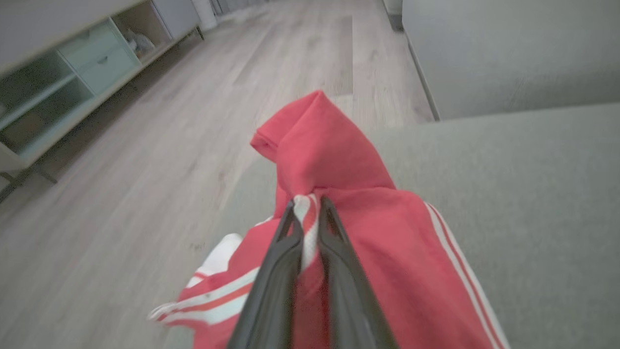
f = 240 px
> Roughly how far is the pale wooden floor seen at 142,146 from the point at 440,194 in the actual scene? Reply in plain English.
~143.3 cm
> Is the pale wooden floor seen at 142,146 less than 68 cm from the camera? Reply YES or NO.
NO
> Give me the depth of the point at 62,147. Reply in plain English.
About 147.4 cm from the camera.
